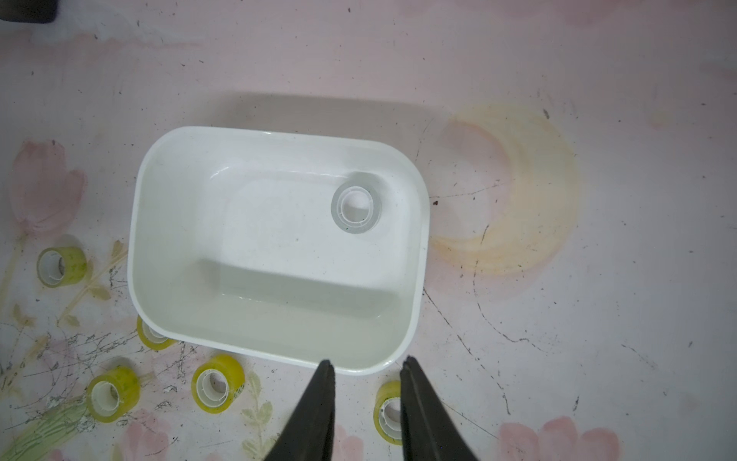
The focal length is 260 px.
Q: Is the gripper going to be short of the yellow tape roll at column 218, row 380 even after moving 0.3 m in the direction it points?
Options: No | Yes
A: No
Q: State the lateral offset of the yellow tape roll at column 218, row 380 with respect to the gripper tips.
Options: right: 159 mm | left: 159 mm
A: left: 159 mm
